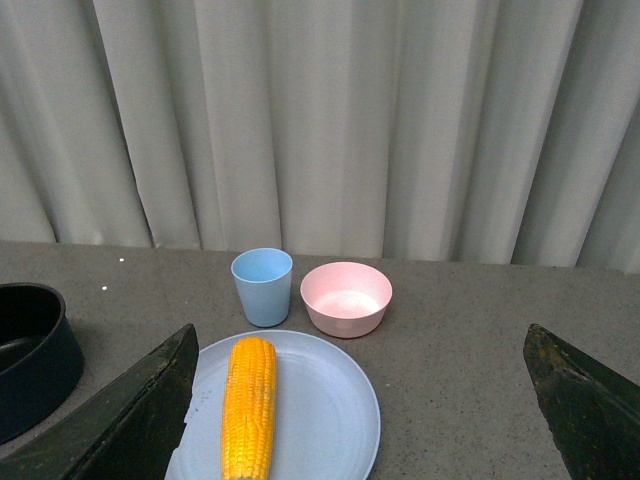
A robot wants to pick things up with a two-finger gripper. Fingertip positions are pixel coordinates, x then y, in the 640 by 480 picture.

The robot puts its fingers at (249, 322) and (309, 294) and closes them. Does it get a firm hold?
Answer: No

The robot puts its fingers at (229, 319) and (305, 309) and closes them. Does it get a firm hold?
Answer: No

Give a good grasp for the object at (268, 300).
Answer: [[229, 300], [300, 290]]

